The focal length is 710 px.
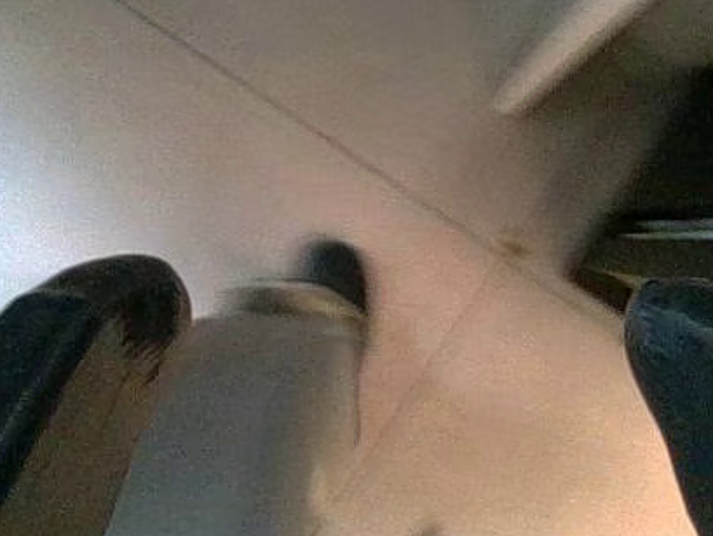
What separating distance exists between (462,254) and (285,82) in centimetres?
20.9

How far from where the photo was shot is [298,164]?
0.598m

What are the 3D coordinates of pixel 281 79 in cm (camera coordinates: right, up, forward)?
(-6.3, 15.9, 59.1)

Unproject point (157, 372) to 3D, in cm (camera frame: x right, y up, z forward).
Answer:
(-2.7, -1.4, 9.7)

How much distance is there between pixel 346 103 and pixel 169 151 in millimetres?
157

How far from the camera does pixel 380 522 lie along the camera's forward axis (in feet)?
2.080

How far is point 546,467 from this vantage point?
62.2 cm

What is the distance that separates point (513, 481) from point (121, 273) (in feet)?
1.954

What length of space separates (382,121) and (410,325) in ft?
0.579

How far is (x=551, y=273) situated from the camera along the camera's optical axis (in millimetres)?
605

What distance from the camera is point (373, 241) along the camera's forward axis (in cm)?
60.3

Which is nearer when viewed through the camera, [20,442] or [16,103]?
[20,442]

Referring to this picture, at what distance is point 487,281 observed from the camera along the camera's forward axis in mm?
608

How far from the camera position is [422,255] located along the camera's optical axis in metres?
0.604

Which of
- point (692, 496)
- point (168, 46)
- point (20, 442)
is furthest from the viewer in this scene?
point (168, 46)

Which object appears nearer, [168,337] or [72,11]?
[168,337]

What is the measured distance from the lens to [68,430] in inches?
2.67

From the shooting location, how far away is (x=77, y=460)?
7.1cm

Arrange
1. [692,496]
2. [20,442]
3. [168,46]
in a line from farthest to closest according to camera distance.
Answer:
[168,46], [692,496], [20,442]

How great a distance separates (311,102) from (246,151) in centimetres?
6.9

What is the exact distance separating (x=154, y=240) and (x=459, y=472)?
335 mm

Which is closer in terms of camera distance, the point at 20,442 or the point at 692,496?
the point at 20,442

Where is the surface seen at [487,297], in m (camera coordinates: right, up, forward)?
(0.112, -0.025, 0.610)
